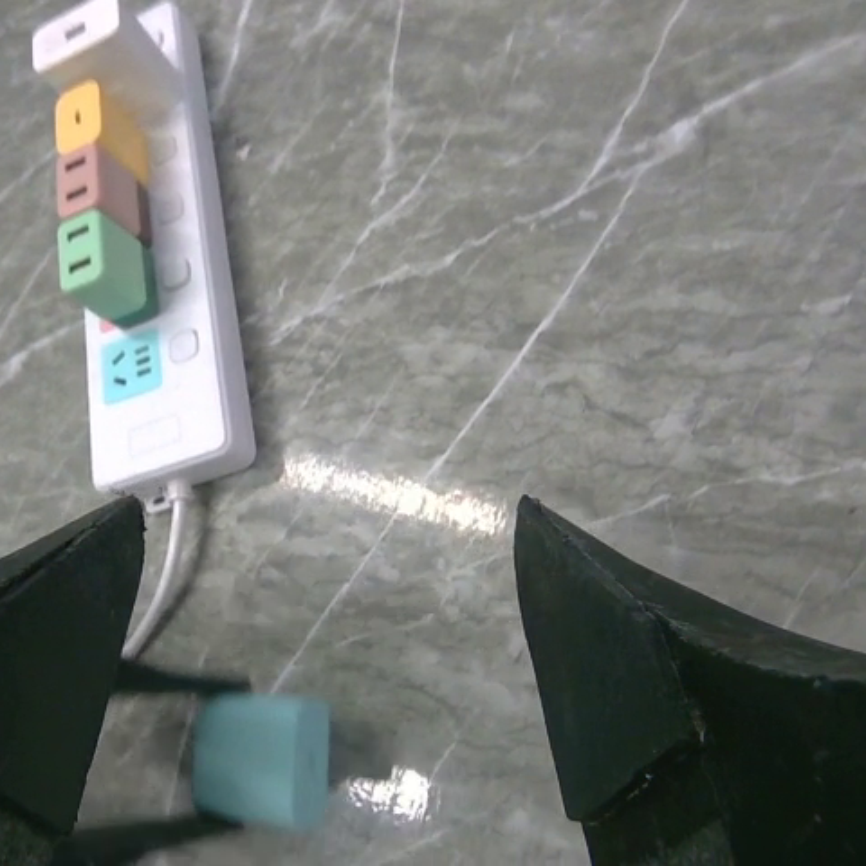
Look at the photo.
Q1. If this image were projected onto a see-through screen, is the power strip @ (x=168, y=406) on the right or left for viewers on the projector's side?
A1. Left

Q2. Turn this photo upside down. Is the gripper then to the right or left of the power strip @ (x=168, y=406)?
A2. Left

